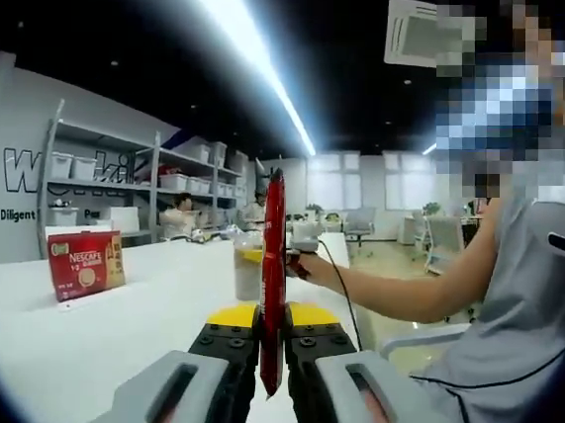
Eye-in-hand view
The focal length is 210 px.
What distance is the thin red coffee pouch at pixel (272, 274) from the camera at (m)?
0.1
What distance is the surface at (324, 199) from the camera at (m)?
5.2
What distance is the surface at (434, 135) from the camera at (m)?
3.5
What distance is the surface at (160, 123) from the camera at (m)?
3.0
